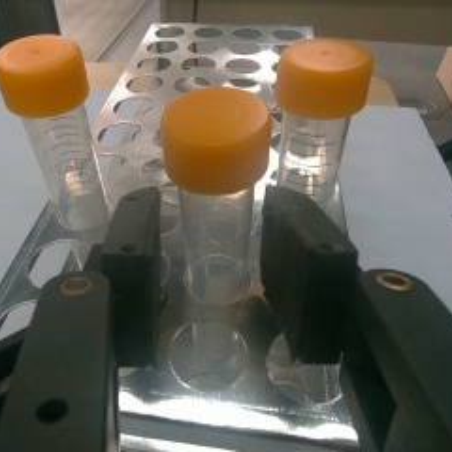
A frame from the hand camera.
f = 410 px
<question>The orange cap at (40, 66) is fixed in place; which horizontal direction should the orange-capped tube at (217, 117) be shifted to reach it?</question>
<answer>left</answer>
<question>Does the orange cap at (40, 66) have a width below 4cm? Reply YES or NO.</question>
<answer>YES</answer>
